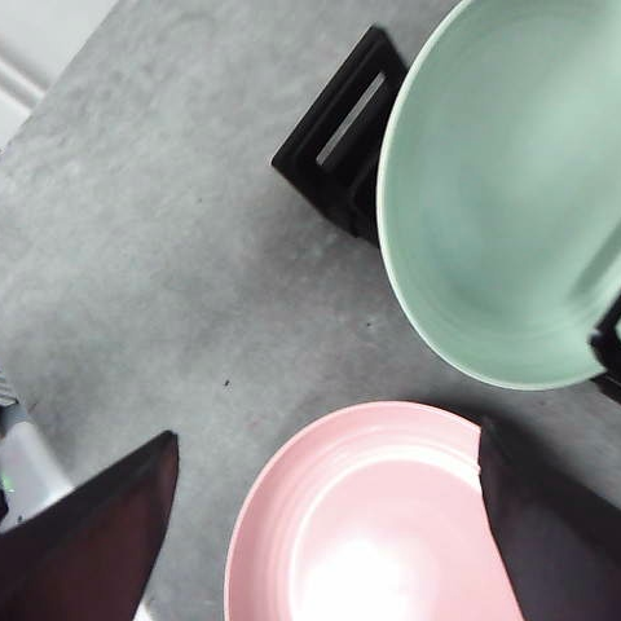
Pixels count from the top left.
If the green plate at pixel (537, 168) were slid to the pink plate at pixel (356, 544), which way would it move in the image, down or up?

down

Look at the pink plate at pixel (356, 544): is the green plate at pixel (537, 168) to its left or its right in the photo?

right

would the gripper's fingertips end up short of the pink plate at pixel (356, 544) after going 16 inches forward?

no

